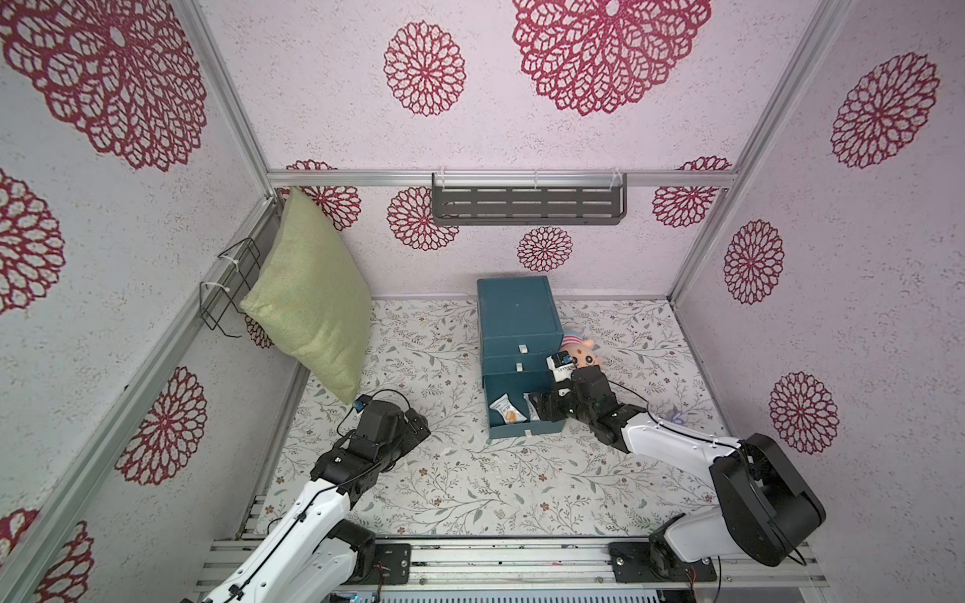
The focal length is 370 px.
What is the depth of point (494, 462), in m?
0.895
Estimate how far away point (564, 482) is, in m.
0.864
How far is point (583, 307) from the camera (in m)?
1.224
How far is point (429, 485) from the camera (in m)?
0.863
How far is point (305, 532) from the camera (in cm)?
48.4
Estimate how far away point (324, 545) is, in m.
0.627
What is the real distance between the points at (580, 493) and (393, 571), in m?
0.429
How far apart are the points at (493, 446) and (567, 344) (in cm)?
34.7
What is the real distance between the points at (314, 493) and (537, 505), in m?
0.499
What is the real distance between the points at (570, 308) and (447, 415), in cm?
54.6
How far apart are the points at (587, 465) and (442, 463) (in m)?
0.347
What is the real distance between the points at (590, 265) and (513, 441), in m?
0.626
